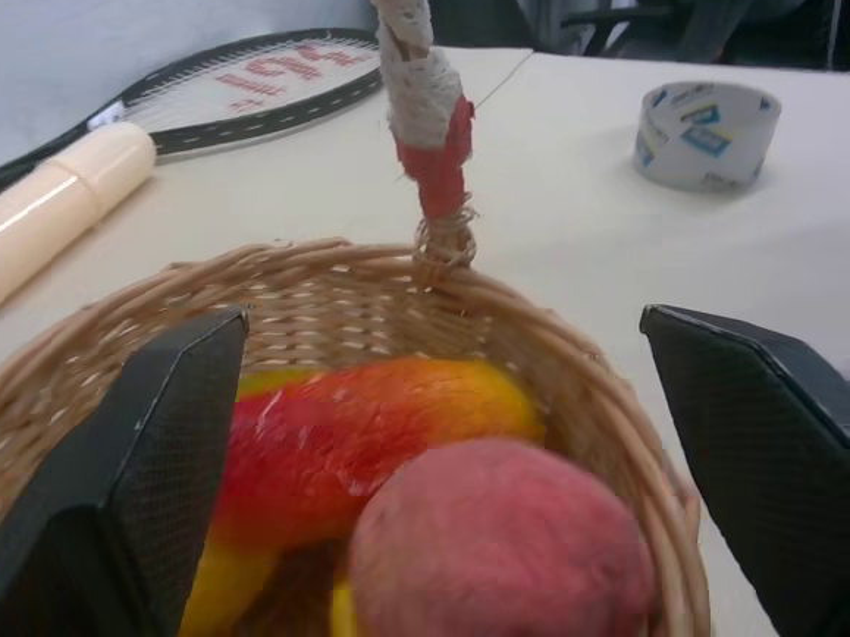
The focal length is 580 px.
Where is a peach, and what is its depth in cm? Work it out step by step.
Pixel: (498, 540)
Opposite edges: (353, 538), (642, 538)
Span in pixels = 642 - 353 = 289 px
Real span ≈ 5.9 cm
Distance = focal length × real span / span in pixels = 580 × 5.9 / 289 = 11.8 cm
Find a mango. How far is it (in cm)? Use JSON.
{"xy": [353, 439], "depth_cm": 15.7}
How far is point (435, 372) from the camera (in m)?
0.174
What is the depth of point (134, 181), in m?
0.475
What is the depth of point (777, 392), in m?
0.068
